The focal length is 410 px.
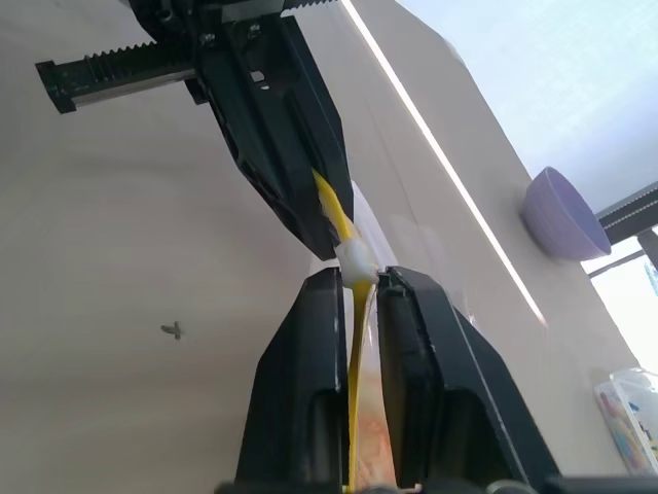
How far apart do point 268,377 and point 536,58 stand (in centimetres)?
98.5

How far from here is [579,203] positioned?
1.783ft

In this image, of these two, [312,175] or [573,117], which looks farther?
[573,117]

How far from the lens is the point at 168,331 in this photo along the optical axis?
0.16 m

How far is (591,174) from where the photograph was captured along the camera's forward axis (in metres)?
0.77

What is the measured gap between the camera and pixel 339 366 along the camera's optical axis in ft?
0.21

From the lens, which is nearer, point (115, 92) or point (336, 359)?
point (336, 359)

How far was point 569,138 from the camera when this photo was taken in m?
0.79

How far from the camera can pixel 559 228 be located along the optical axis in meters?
0.47

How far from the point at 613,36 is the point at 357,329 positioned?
3.096 feet

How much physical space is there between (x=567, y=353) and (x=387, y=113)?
30.9 cm

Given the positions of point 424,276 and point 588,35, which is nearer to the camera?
point 424,276

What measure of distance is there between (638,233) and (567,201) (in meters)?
0.31

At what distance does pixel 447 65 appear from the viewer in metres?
0.70

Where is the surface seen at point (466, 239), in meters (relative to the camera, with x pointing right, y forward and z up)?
(0.138, 0.391, 0.009)

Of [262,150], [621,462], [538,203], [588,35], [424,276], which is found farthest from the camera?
[588,35]

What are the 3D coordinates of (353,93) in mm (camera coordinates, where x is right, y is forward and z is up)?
(29, 395, 153)

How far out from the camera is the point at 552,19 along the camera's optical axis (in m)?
0.81

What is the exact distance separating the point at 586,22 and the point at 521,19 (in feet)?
0.42

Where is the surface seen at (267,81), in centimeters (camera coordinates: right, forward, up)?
(-1.9, 13.6, 5.6)

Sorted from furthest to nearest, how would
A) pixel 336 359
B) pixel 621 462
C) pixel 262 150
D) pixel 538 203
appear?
pixel 538 203, pixel 621 462, pixel 262 150, pixel 336 359

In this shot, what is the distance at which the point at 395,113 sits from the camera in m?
0.44

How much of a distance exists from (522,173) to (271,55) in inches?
25.10
